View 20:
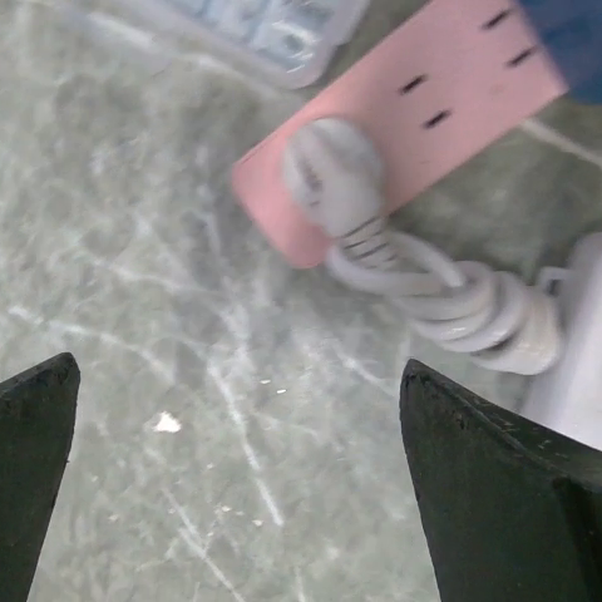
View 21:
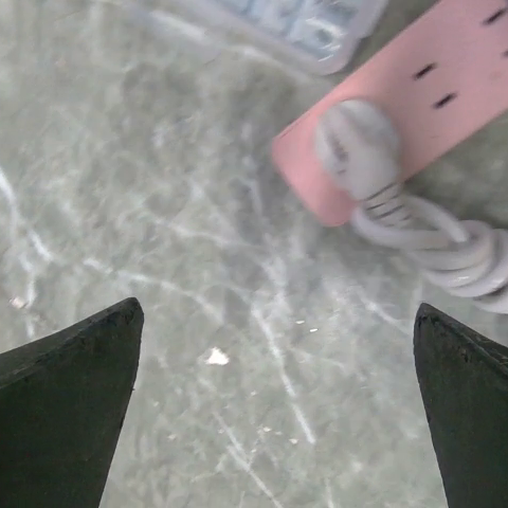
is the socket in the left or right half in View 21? right
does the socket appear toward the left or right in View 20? right
